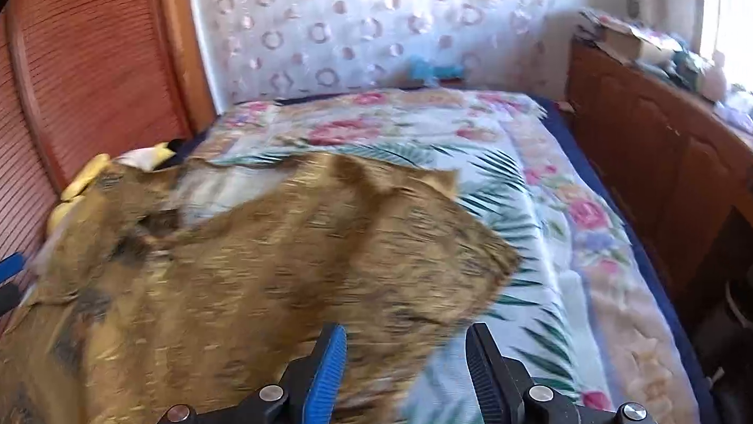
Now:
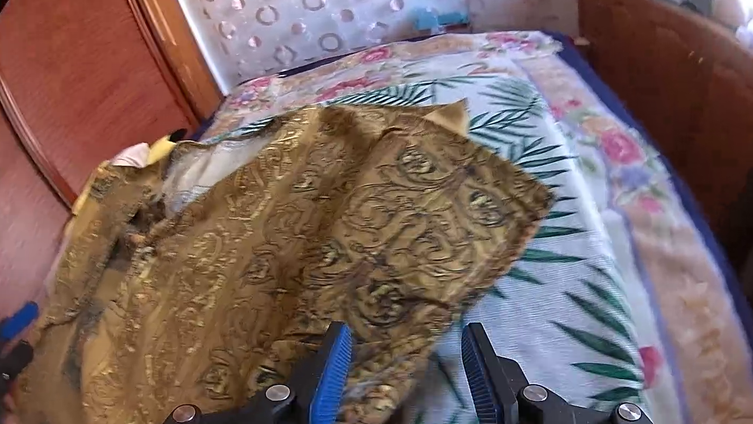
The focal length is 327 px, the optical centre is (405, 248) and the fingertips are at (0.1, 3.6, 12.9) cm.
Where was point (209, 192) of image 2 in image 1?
[229, 213]
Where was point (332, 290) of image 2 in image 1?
[353, 306]
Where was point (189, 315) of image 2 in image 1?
[208, 317]
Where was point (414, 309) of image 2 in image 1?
[418, 326]
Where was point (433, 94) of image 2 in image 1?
[432, 159]
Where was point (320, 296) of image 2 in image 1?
[342, 311]
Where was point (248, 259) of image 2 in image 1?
[267, 276]
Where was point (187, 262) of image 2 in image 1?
[204, 271]
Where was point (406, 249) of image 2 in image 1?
[412, 284]
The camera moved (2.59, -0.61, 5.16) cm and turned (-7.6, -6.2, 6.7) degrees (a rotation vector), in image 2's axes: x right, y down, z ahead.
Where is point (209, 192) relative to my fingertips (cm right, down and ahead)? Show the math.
Same point in image 1: (229, 213)
Lens distortion: too large to triangulate
Depth ≈ 25.2 cm
Right of the camera ≈ -17.5 cm
Down from the camera ≈ -4.9 cm
From the fingertips = (right, down, depth) − fingertips = (-17.5, -4.9, 25.2) − (0.1, 3.6, 12.9) = (-17.6, -8.5, 12.3) cm
Is that point where the fingertips would close? no
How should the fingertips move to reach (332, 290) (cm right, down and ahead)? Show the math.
Same point in image 1: (353, 306)
Lens distortion: small
Without the rotation = (353, 306) rotated by (7.6, 6.2, -6.7) degrees = (394, 265)
Parallax in x = 394 − 332 = 62 px
Pixels from centre = 394 − 405 = -11 px
Depth = (focal length × move right − pixels from centre × move ahead) ÷ parallax = (327 × 2.59 − (-11) × 5.16) ÷ 62 = (846.93 − (-56.76)) ÷ 62 = 903.69 ÷ 62 = 14.6 cm
Right of the camera = (x − centre x) × depth ÷ focal length = (332 − 405) × 14.6 ÷ 327 = -3.3 cm
Down from the camera = (y − centre y) × depth ÷ focal length = (290 − 248) × 14.6 ÷ 327 = 1.9 cm
From the fingertips = (right, down, depth) − fingertips = (-3.3, 1.9, 14.6) − (0.1, 3.6, 12.9) = (-3.4, -1.7, 1.7) cm
Is that point where the fingertips would close? no
